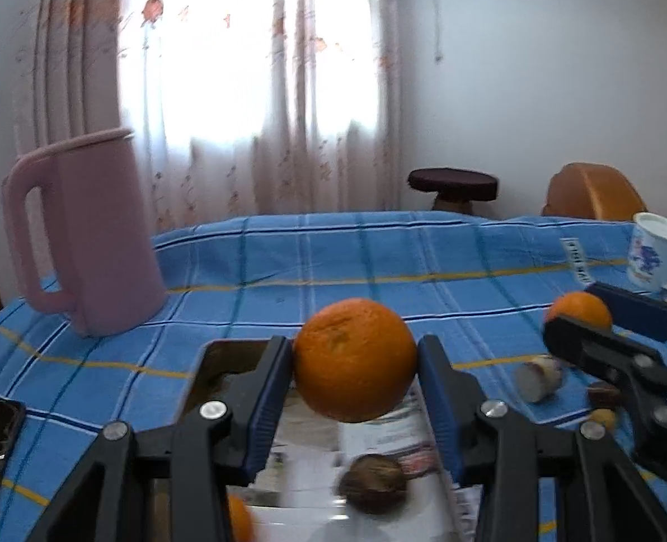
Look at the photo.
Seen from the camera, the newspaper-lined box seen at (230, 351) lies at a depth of 249 millimetres.
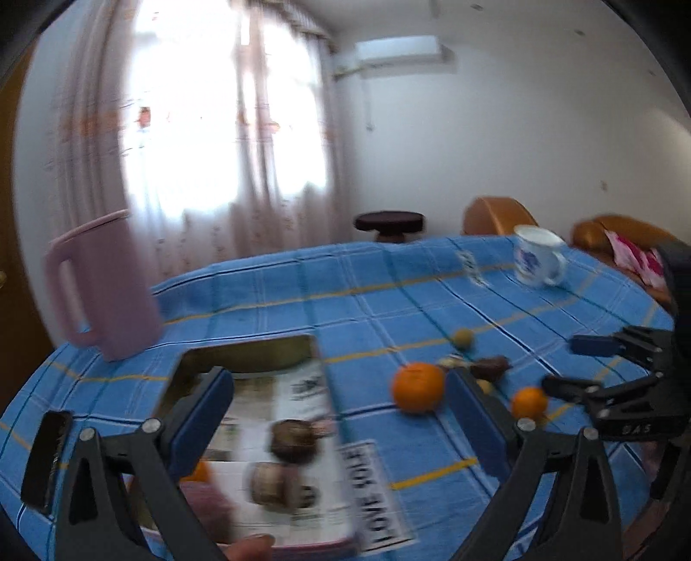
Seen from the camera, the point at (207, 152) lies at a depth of 1030 millimetres.
